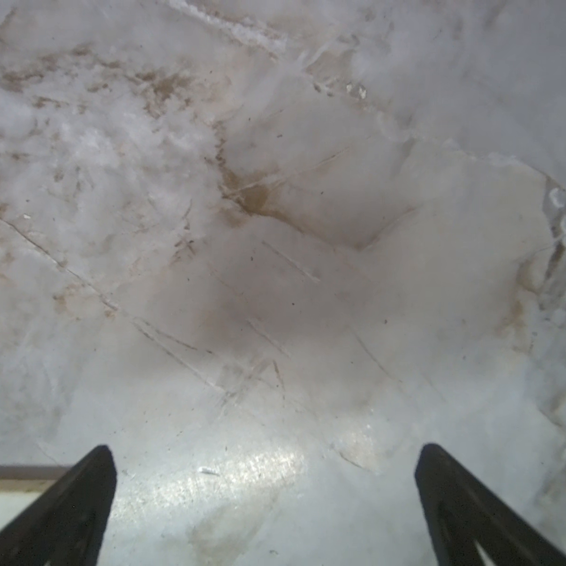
* **wrist image vertical delta from the tool axis to the stray white eraser located at [2, 498]:** 5.2 cm down.
* **the stray white eraser located at [2, 498] side relative to gripper (left/right):** Left.
* **gripper advance needed to reach the stray white eraser located at [2, 498]:** 2.1 cm.
